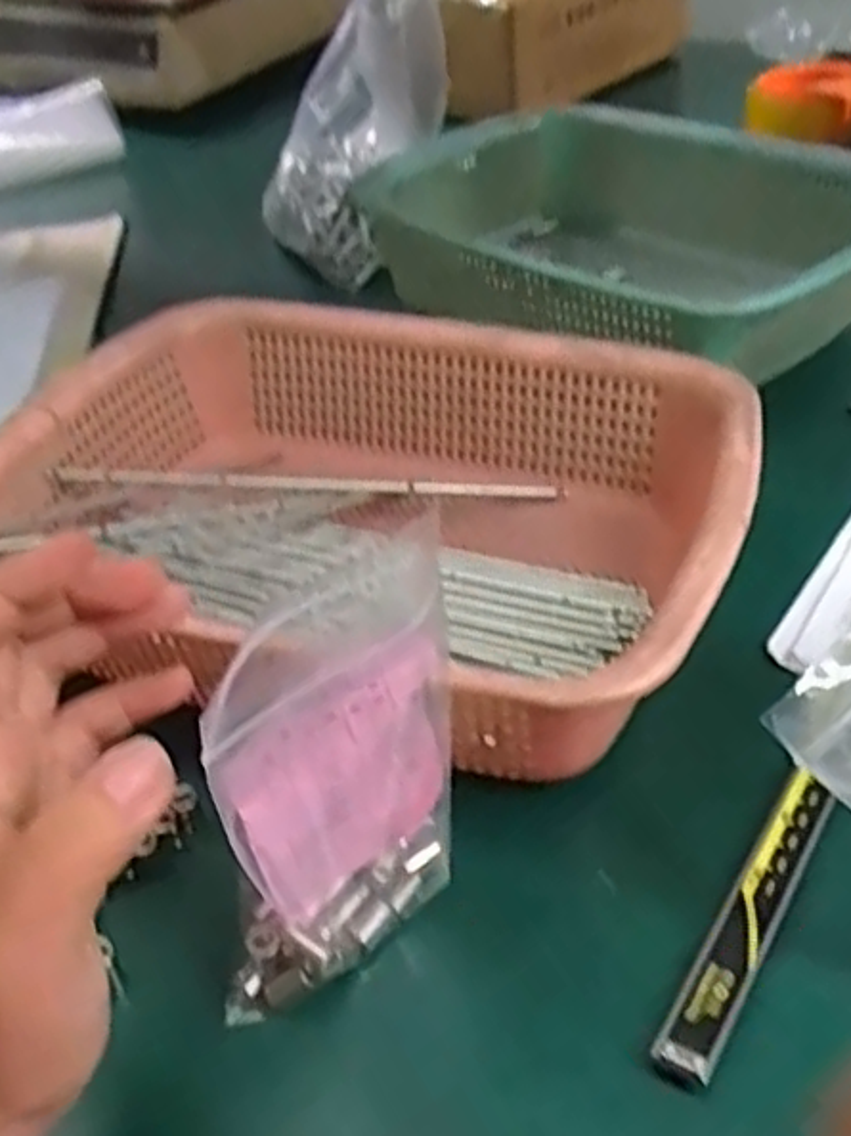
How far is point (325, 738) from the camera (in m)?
0.29
